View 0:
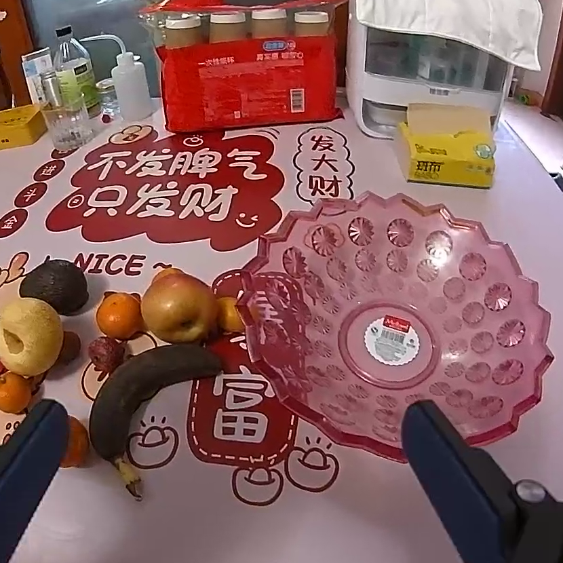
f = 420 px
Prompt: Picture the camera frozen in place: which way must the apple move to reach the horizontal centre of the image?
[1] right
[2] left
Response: [1]

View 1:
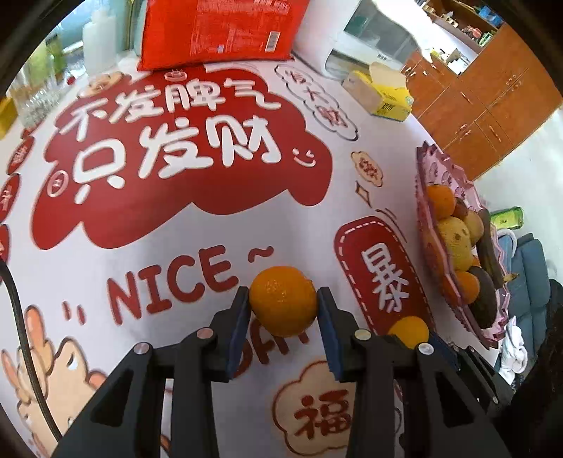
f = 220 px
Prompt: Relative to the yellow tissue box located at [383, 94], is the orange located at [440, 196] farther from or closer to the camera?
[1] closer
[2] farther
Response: [1]

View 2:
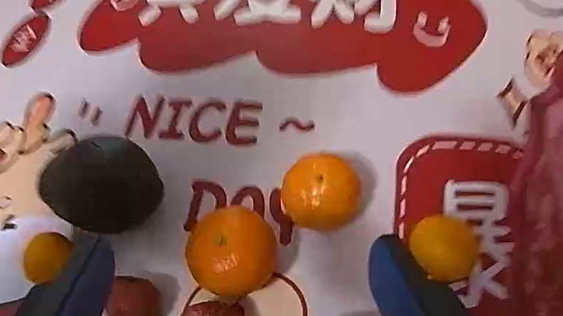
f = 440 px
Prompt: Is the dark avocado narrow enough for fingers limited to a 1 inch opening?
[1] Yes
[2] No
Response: [2]

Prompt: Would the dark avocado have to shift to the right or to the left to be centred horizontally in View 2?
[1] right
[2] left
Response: [1]

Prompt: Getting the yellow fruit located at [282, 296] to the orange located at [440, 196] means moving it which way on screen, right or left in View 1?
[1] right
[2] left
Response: [1]

